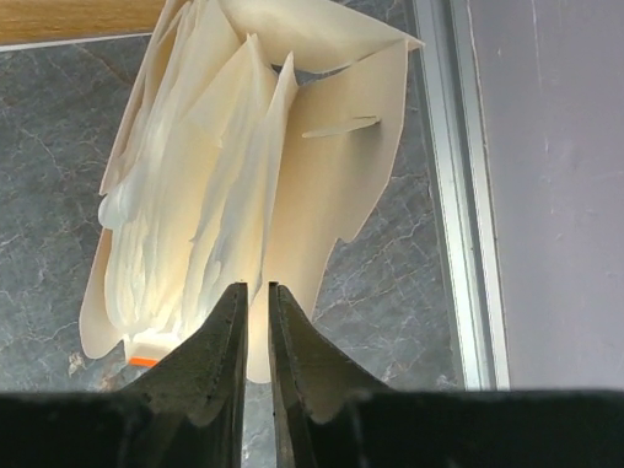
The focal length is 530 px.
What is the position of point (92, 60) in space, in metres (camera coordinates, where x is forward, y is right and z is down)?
(0.212, -0.091, -0.072)

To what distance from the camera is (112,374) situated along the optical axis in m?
0.24

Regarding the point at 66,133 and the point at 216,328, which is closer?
the point at 216,328

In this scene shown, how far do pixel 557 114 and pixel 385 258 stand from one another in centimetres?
10.7

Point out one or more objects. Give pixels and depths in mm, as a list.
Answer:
- metal rail (458, 184): 284 mm

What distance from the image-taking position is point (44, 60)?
0.21 m

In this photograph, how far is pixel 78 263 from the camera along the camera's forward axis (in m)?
0.22

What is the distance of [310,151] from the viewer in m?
0.17

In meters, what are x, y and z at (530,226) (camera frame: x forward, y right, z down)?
(0.303, 0.119, -0.004)

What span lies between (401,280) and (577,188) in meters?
0.10

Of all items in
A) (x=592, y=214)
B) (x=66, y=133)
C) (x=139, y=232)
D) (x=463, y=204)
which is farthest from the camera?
(x=463, y=204)

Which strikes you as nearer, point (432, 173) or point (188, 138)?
point (188, 138)

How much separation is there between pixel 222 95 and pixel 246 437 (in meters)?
0.18

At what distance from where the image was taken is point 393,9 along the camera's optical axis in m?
0.25

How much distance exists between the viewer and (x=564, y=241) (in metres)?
0.28

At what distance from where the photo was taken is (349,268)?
0.26 m

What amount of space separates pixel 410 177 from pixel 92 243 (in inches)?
6.03

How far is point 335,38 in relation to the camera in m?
0.16
